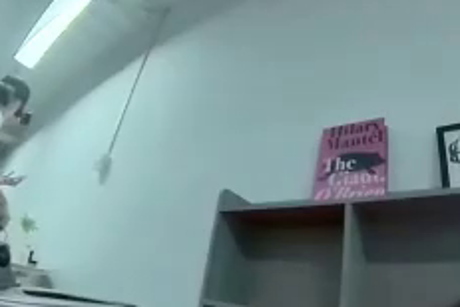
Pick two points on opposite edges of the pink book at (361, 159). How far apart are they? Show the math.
True span ≈ 16.0 cm
Edges: (317, 159), (387, 159)
Span in pixels = 387 - 317 = 70 px
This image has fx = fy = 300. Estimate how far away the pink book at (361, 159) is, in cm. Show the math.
Depth = focal length × true span / span in pixels = 300 × 16.0 / 70 = 68.6 cm
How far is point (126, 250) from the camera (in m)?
1.102
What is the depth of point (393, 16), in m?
0.792
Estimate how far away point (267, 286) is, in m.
0.696
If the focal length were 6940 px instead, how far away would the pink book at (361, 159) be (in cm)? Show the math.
Depth = focal length × true span / span in pixels = 6940 × 16.0 / 70 = 1586.3 cm
